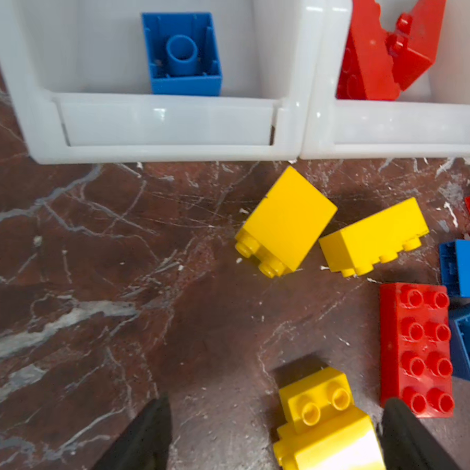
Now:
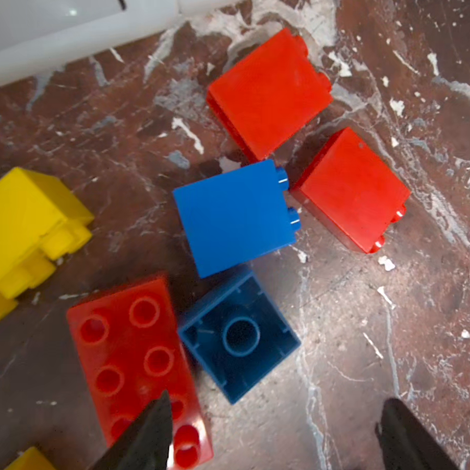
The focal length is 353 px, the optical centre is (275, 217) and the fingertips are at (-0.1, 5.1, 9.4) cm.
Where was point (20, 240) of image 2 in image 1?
[405, 233]
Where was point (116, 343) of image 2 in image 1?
[423, 312]
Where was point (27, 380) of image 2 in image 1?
[338, 322]
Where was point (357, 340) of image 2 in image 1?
out of view
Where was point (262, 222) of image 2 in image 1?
out of view
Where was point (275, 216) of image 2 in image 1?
out of view
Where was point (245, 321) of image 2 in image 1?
out of view
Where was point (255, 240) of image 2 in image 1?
out of view
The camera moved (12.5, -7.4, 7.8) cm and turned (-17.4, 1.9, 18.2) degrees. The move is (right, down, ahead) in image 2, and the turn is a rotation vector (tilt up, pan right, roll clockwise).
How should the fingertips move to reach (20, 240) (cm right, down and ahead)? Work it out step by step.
Same point in image 1: (405, 233)
Lens distortion: small
Corrected for the turn = (405, 233) rotated by (17.4, -1.9, -18.2) degrees = (379, 84)
Disparity in x = 379 - 20 = 359 px
Pixels from centre = 379 - 275 = 104 px
Depth = (focal length * move right - pixels from centre * move ahead) / disparity = (353 * 12.5 - 104 * 7.8) / 359 = (4412.5 - 811.2) / 359 = 3601.3 / 359 = 10.0 cm
Right of the camera = (x - centre x) * depth / focal length = (20 - 275) * 10.0 / 353 = -7.2 cm
Down from the camera = (y - centre y) * depth / focal length = (240 - 217) * 10.0 / 353 = 0.7 cm
From the fingertips = (right, down, depth) - fingertips = (-7.2, 0.7, 10.0) - (-0.1, 5.1, 9.4) = (-7.1, -4.4, 0.6) cm
Between the fingers? no
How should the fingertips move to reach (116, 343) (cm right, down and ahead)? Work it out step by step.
Same point in image 1: (423, 312)
Lens distortion: small
Corrected for the turn = (423, 312) rotated by (17.4, -1.9, -18.2) degrees = (412, 157)
Disparity in x = 412 - 116 = 296 px
Pixels from centre = 412 - 275 = 137 px
Depth = (focal length * move right - pixels from centre * move ahead) / disparity = (353 * 12.5 - 137 * 7.8) / 296 = (4412.5 - 1068.6) / 296 = 3343.9 / 296 = 11.3 cm
Right of the camera ~ -5.1 cm
Down from the camera ~ 3.8 cm
From the fingertips = (right, down, depth) - fingertips = (-5.1, 3.8, 11.3) - (-0.1, 5.1, 9.4) = (-5.0, -1.3, 1.9) cm
Between the fingers? no
